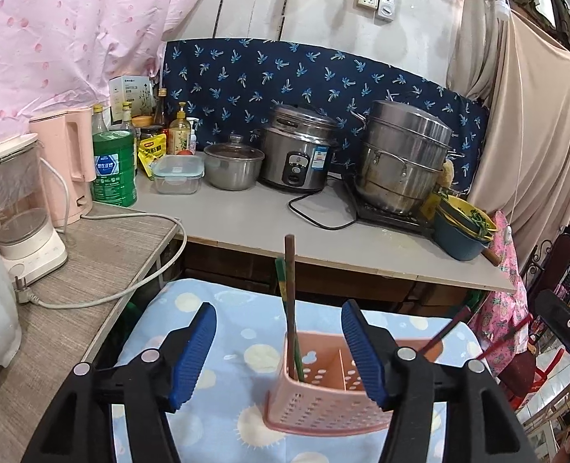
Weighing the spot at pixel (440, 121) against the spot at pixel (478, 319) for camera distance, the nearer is the spot at pixel (440, 121).
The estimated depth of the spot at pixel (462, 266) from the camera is 633 millimetres.
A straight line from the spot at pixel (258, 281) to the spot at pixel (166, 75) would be 923 millimetres long.
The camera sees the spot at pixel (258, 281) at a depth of 711 millimetres.
